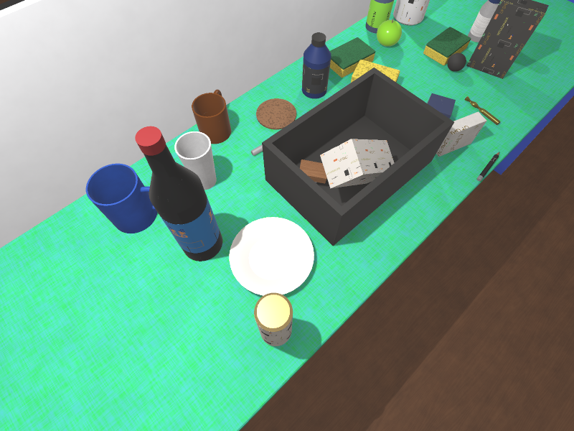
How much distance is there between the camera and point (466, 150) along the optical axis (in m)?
0.780

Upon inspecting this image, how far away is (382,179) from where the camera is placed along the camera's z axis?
0.599 meters

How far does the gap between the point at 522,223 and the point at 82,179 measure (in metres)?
1.624

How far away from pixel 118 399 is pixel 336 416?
0.810m

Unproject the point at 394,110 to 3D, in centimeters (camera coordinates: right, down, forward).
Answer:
(22.6, -22.0, 74.1)

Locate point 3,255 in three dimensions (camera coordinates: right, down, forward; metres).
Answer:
(-0.530, 0.074, 0.662)

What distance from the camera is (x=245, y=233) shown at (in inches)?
26.22

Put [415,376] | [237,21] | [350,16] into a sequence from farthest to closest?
[350,16] > [415,376] > [237,21]

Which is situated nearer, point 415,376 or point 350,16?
point 415,376

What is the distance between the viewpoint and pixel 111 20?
75.6cm

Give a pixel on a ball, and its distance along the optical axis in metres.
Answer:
(456,62), 0.867 metres

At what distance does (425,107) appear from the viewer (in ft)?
2.225

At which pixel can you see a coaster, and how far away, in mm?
(275, 113), 826 mm

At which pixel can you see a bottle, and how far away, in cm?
(179, 199), 48.3 cm

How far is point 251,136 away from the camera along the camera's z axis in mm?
798

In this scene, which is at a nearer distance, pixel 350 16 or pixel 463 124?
pixel 463 124

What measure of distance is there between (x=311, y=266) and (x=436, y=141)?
13.19 inches

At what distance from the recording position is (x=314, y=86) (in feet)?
2.698

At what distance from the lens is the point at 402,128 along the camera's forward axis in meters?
0.756

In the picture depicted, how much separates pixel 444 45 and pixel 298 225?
0.633 meters

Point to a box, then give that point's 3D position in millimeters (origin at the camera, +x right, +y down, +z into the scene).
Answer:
(506,36), at (502, -409, 809)
